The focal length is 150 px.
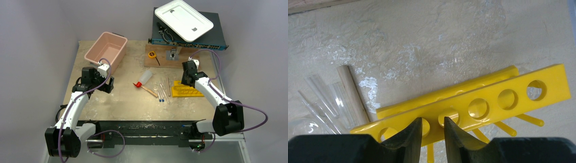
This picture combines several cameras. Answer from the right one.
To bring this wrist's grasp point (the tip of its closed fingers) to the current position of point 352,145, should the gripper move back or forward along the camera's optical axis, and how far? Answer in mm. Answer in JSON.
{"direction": "back", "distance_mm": 113}

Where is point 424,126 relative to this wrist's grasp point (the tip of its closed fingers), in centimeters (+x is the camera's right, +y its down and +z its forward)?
(-0.8, 0.8, 0.6)

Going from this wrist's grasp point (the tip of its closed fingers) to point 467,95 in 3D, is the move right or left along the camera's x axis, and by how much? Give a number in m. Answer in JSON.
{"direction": "right", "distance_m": 0.036}

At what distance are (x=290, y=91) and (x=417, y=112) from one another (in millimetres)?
217

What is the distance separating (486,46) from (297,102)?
1.013ft

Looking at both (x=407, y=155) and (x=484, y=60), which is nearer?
(x=407, y=155)

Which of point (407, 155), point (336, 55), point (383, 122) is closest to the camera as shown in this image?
point (407, 155)

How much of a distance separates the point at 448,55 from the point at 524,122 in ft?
0.578

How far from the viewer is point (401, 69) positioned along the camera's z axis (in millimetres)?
231

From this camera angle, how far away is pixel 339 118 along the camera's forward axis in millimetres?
231

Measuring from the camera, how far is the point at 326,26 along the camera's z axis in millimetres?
218

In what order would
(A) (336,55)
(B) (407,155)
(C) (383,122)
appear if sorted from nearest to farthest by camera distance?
1. (B) (407,155)
2. (C) (383,122)
3. (A) (336,55)

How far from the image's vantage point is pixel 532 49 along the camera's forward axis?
0.241 meters

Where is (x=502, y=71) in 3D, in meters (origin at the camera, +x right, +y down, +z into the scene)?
(0.107, -0.018, 0.231)

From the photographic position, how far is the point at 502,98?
162 mm

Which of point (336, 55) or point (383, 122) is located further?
point (336, 55)

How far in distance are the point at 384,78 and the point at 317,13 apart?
0.136 m

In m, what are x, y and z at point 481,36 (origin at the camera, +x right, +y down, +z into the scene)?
(0.076, -0.075, 0.234)

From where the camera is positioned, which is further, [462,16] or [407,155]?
[462,16]

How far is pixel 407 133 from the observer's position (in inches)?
3.67

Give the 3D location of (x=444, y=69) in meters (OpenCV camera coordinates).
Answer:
(0.015, -0.021, 0.235)

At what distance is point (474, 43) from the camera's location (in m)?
0.234

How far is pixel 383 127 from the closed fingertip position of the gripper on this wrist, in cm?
5.0

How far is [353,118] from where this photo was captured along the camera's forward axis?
0.761 ft

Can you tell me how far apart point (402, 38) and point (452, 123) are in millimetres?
162

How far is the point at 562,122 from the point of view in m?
0.257

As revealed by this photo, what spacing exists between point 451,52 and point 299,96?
246 millimetres
